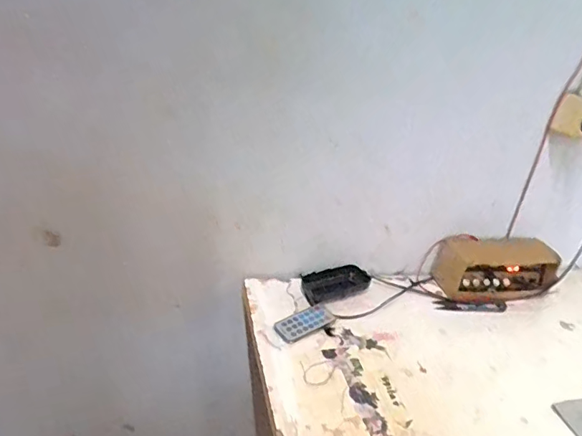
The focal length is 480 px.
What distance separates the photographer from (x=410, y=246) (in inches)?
31.78

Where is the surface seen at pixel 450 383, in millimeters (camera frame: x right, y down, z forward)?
(199, 206, 601)

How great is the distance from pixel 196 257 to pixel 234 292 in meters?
0.107

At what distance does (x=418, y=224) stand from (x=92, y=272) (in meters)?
0.512

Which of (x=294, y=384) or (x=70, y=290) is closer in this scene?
(x=294, y=384)

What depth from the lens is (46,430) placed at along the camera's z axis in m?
0.830

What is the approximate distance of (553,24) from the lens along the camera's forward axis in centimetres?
64.8

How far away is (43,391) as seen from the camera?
31.78 inches

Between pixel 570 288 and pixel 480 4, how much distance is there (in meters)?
0.492

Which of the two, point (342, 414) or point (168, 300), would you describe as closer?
point (342, 414)

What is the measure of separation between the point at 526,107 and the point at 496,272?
0.848 feet

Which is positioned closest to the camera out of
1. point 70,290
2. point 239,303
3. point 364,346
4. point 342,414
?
point 342,414

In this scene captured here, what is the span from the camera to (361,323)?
2.244 ft

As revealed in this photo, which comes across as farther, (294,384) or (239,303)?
(239,303)

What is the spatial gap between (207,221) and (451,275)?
15.66 inches

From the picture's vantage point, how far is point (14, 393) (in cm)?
79.5

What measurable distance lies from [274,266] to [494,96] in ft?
1.360

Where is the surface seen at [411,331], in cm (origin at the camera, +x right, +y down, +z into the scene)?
(16.8, 15.8, 66.9)

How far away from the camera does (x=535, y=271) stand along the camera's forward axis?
779mm

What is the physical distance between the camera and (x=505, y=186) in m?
0.774

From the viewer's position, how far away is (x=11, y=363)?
769mm

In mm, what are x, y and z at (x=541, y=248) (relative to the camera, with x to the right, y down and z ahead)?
(406, 49, 780)

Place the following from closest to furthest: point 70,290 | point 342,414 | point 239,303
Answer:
point 342,414, point 70,290, point 239,303
